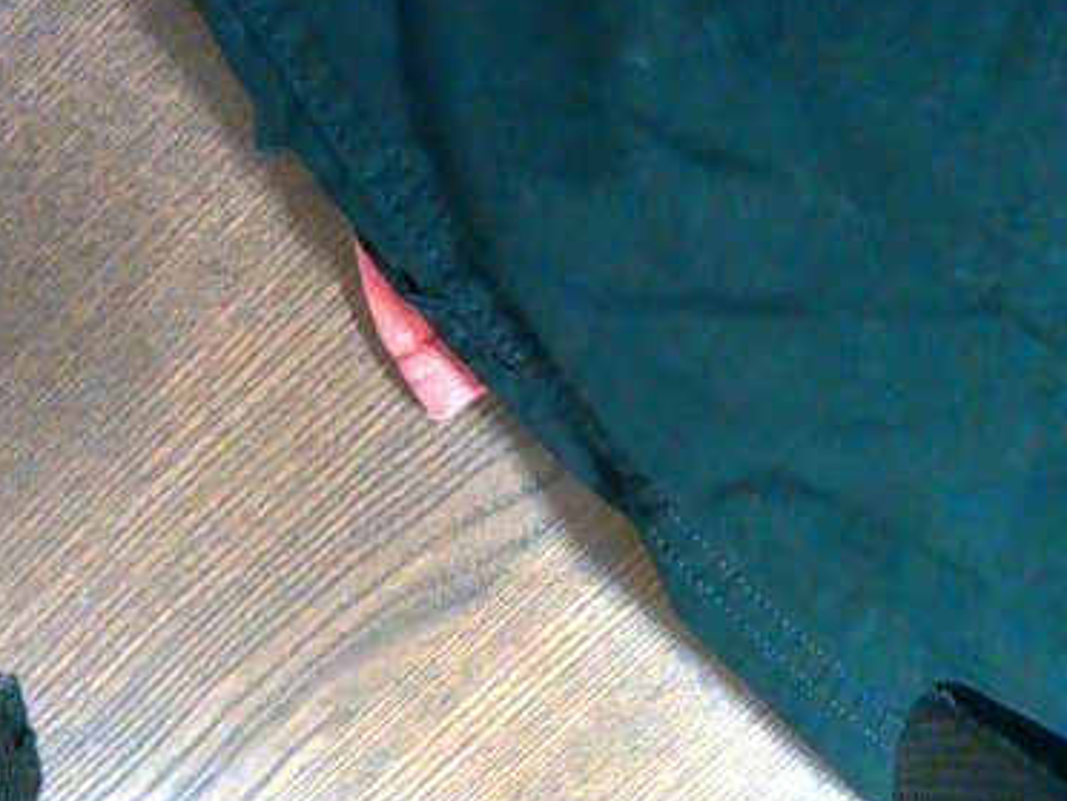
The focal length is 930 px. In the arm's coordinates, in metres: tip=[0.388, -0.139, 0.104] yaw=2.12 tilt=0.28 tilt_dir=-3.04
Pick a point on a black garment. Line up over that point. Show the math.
Black garment: at (933, 219)
Where the gripper would land: (404, 454)
Gap right in the picture ≈ 0.118 m
Gap up in the picture ≈ 0.052 m
Picture right, in the arm's axes = (cos(yaw), sin(yaw)) = (cos(2.12), sin(2.12)) = (-0.522, 0.853)
Picture up, in the arm's axes = (-sin(yaw), cos(yaw)) = (-0.853, -0.522)
Move = gap right × picture right + gap up × picture up = 0.118 × (-0.522, 0.853) + 0.052 × (-0.853, -0.522) = (-0.106, 0.074) m
New position = tip + move = (0.388, -0.139) + (-0.106, 0.074) = (0.282, -0.065) m
Length of the move = √((-0.106)² + 0.074²) = 0.129 m
Already lined up (within 0.02 m)? 0.129 ≥ 0.02, so no
